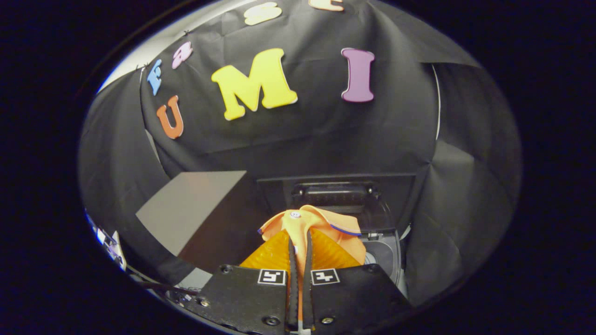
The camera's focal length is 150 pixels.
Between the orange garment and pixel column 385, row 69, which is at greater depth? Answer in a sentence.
Of the orange garment and pixel column 385, row 69, the more remote from the camera is pixel column 385, row 69.

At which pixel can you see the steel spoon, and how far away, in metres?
I don't see a steel spoon.

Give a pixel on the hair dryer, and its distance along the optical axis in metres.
No hair dryer in view, so I can't say.

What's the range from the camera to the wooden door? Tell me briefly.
There isn't a wooden door in this view.

